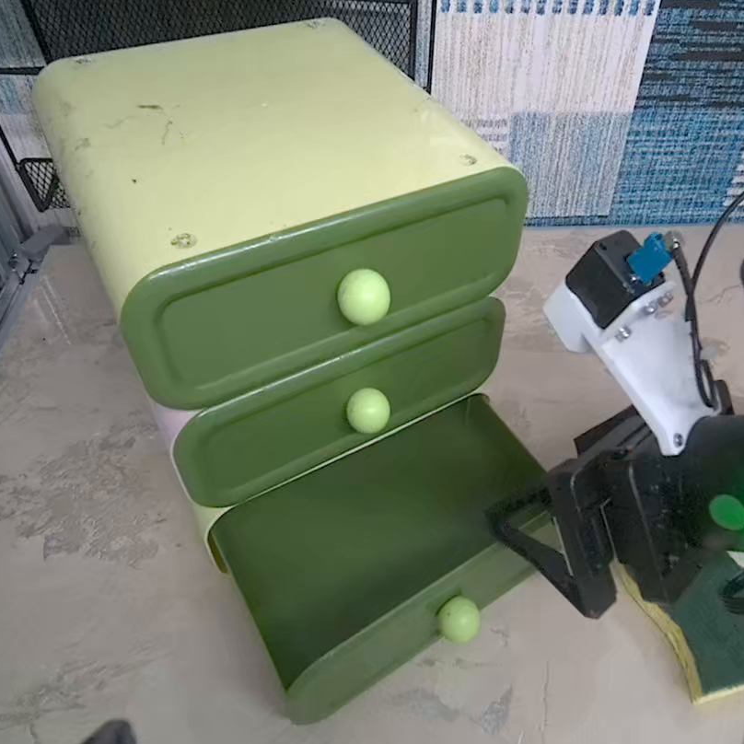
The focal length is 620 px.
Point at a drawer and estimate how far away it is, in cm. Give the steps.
Position in the image: (251, 443)
Edges: (180, 473), (500, 339)
Size in pixels = sqrt((500 - 180)^2 + (473 - 339)^2) = 347 px
Physical size: about 18.9 cm
Distance from the camera = focal length * physical size / size in pixels = 620 * 18.9 / 347 = 33.8 cm
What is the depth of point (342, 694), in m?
0.34
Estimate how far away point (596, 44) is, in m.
0.59
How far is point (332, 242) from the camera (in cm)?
26.7
